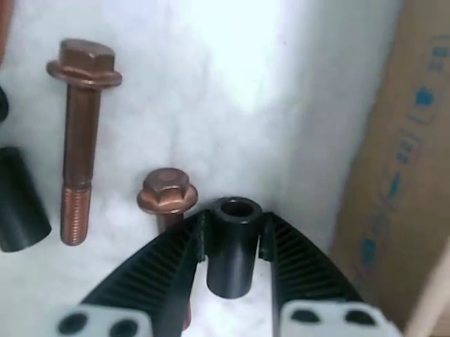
The black sleeve has a width of two centimetres.
The black sleeve lies at roughly eleven centimetres from the camera.
Relative to the camera, the white table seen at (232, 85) sits at a depth of nine centimetres.
Looking through the camera, the bolt is about ten centimetres away.
